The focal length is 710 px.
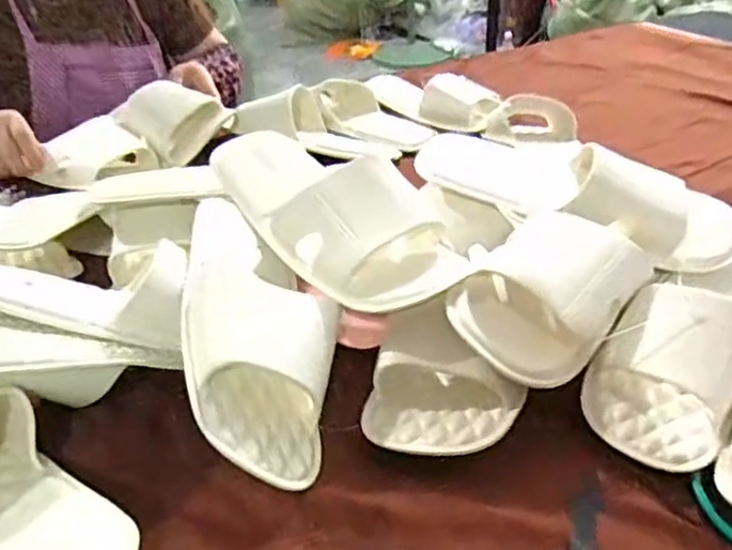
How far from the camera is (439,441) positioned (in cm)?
48.2

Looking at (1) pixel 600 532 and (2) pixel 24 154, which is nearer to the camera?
(1) pixel 600 532

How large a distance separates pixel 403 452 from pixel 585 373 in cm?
14.7

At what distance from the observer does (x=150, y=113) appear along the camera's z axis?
85.9 centimetres

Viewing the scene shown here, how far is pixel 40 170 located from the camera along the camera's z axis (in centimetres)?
81.6

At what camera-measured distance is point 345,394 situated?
540 mm

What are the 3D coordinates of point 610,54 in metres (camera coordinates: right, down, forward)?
(0.433, -0.390, 1.254)

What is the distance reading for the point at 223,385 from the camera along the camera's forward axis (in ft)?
1.525

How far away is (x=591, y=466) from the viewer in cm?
47.1

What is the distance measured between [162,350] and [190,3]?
2.624 ft

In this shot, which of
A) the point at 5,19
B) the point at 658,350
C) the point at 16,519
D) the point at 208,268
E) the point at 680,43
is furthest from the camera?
the point at 680,43

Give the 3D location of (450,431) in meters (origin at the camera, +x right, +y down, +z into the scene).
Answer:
(0.058, 0.108, 0.488)

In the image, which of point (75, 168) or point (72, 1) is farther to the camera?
point (72, 1)

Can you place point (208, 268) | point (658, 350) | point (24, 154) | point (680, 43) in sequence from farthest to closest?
point (680, 43) > point (24, 154) > point (208, 268) > point (658, 350)

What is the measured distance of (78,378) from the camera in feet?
1.618

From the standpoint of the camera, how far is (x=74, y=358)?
487 mm

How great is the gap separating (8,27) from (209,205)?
599 mm

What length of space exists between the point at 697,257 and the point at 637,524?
22.7 cm

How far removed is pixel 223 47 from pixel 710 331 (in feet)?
3.103

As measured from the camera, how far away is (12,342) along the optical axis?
0.482 meters

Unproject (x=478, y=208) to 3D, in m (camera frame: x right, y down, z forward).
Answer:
(0.101, -0.060, 0.640)

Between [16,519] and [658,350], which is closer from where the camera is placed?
[16,519]

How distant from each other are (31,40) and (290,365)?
78.2cm
